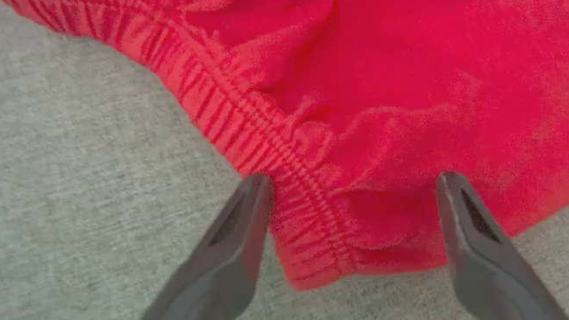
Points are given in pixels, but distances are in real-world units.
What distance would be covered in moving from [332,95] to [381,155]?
0.03 metres

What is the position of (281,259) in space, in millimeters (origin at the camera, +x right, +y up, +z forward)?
(-1, -27, 119)

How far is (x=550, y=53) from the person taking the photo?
0.14 meters

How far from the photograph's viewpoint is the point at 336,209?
0.12 meters

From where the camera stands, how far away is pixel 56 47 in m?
0.14

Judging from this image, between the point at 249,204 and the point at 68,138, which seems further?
the point at 68,138

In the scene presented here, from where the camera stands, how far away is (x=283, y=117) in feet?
0.39

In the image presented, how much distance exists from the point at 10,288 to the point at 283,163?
72 millimetres

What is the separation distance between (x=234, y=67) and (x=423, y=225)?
0.227 ft

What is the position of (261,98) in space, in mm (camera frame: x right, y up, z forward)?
(-6, 17, 119)

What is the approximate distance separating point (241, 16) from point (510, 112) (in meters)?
0.09

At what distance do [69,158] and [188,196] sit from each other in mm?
33

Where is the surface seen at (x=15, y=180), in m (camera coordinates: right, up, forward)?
(-0.070, -0.005, 0.126)

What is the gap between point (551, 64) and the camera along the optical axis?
134mm

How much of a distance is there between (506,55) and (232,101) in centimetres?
9.4

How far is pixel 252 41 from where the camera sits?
0.12m

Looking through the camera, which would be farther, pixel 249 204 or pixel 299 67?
pixel 299 67

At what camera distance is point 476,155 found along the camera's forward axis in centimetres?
12.2

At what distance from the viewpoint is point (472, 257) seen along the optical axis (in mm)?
76

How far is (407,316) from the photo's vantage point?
0.392 ft

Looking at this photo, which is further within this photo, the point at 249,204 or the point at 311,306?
the point at 311,306
